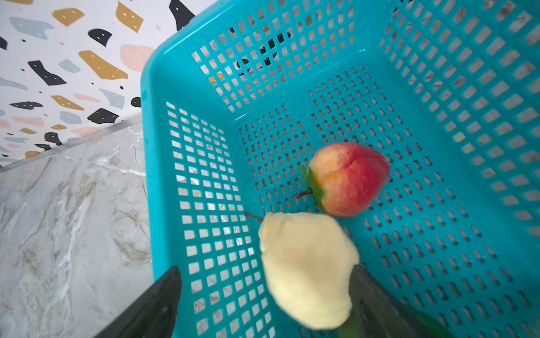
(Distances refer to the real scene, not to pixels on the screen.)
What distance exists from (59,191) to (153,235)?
38.6 cm

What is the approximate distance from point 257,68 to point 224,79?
0.039m

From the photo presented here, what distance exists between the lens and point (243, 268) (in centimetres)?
16.8

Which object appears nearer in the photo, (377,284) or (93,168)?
(377,284)

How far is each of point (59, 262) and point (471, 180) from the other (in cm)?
53.2

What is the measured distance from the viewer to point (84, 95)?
1.042 feet

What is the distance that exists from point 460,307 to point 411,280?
0.032 m

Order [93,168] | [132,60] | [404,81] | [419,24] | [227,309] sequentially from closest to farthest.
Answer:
[227,309]
[419,24]
[404,81]
[132,60]
[93,168]

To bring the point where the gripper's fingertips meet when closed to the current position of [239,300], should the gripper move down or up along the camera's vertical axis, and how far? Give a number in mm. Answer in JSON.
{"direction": "down", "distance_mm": 51}

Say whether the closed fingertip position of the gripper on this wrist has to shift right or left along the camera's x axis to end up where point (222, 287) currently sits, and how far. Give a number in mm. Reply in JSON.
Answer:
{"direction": "left", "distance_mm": 31}

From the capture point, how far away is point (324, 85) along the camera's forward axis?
230mm

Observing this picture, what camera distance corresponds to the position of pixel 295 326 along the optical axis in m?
0.172

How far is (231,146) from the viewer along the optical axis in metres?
0.238

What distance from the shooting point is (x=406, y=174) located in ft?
0.579

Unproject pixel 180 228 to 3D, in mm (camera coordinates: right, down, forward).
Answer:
(-60, 40, 132)

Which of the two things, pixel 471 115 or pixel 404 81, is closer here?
pixel 471 115

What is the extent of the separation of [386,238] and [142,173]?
32.7 cm

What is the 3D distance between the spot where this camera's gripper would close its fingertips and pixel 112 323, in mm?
59

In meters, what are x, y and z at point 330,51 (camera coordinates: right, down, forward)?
(0.074, -0.124, 0.218)

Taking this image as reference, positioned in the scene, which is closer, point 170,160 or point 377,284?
point 377,284

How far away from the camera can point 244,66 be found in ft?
0.682

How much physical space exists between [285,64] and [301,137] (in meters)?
0.081

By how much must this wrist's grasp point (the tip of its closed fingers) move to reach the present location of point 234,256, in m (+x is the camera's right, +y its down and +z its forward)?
(-0.026, 0.023, 0.071)

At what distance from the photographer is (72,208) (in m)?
0.325

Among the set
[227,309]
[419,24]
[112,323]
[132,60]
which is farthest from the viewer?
[132,60]

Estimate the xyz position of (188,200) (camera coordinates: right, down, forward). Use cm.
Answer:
(-6.1, 2.5, 15.0)

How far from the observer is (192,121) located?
7.72 inches
